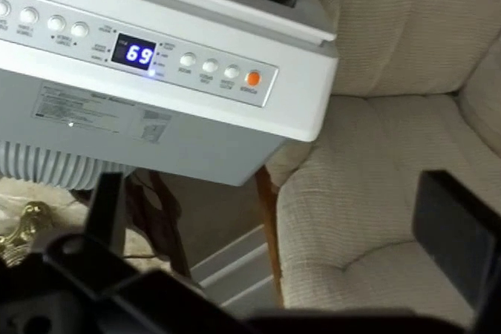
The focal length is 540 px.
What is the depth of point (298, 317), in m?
0.094
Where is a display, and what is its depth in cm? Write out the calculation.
Location: (132, 55)
Opposite edges: (115, 46), (152, 57)
Apparent span = sqrt((152 - 115)**2 + (57 - 46)**2) = 39 px
Physical span ~ 3.9 cm
Distance from the camera = focal length * physical span / apparent span = 540 * 3.9 / 39 = 54.0 cm
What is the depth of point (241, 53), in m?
0.569
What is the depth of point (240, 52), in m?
0.568
